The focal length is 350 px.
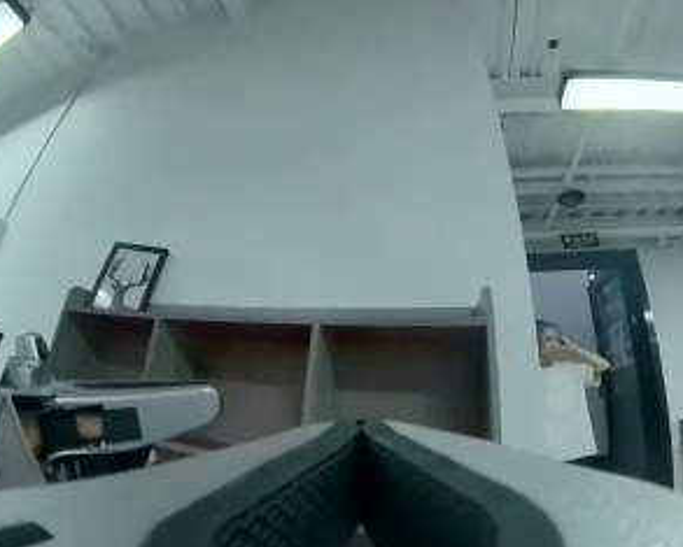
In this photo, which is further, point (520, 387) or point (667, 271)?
point (667, 271)

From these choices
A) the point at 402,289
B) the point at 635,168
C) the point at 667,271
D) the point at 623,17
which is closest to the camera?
the point at 402,289

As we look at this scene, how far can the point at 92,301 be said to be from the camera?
0.755m

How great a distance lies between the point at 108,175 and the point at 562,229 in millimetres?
3291

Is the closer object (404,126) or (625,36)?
(404,126)

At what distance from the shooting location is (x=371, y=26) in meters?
1.077

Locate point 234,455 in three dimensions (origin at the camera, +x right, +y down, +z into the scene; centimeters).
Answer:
(-3.0, 5.0, 9.0)

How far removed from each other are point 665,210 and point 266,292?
12.166 ft

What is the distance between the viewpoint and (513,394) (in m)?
0.530

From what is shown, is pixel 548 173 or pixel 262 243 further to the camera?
pixel 548 173

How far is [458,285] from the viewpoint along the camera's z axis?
635 millimetres

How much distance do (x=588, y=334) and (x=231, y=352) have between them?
11.863ft

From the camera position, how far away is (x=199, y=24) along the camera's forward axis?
1495 mm

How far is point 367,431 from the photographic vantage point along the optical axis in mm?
104

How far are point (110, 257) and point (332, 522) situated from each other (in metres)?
0.949

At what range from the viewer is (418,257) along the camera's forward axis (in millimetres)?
681

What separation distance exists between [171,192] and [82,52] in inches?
71.06

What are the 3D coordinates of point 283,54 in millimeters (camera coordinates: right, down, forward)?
(-218, -785, 1127)

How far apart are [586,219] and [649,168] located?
83.6cm

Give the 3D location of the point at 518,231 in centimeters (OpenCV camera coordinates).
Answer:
(35.0, -8.0, 64.4)

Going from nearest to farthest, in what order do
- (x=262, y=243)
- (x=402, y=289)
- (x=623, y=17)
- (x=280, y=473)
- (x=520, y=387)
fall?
(x=280, y=473)
(x=520, y=387)
(x=402, y=289)
(x=262, y=243)
(x=623, y=17)

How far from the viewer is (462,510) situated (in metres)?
0.067

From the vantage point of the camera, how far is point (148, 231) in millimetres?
923
